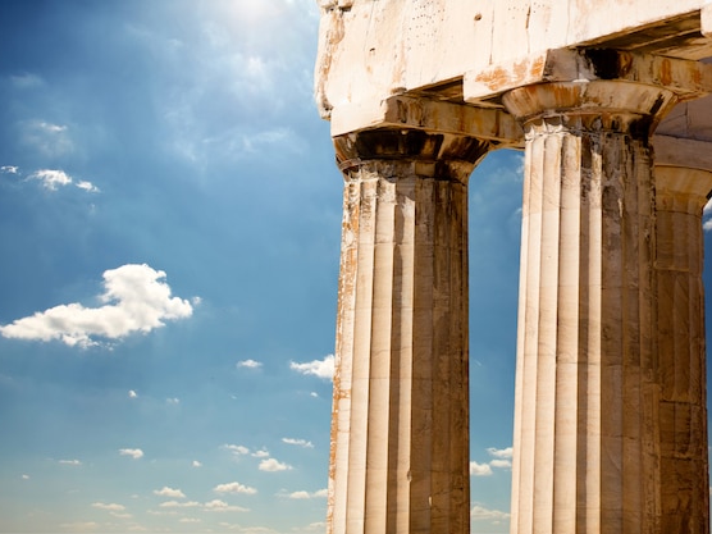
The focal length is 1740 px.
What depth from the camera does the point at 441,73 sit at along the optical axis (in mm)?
33807

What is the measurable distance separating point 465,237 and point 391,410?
13.3 ft

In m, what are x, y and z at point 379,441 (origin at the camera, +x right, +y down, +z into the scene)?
(0.48, 3.54, 35.34)

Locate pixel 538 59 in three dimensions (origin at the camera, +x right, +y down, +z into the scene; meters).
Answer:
(3.23, -3.67, 30.72)

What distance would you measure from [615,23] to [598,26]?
0.44m

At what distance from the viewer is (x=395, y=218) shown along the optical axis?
36060mm

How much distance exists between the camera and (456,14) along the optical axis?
33.6 meters

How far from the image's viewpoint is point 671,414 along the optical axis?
125 feet

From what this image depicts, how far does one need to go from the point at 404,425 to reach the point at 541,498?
550 cm

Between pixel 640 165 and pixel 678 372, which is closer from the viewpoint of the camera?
pixel 640 165

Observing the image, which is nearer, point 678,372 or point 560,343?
point 560,343

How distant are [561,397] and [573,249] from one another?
8.55 ft

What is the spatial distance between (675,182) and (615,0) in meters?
9.80

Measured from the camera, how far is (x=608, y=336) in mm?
30140

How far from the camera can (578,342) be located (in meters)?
30.2

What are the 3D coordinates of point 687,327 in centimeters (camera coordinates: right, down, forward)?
(735, 134, 3857)

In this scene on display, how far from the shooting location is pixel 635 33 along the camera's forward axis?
29264mm

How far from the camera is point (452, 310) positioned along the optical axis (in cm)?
3587

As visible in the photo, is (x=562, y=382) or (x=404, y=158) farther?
(x=404, y=158)

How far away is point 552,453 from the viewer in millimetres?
30206

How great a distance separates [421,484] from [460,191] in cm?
622
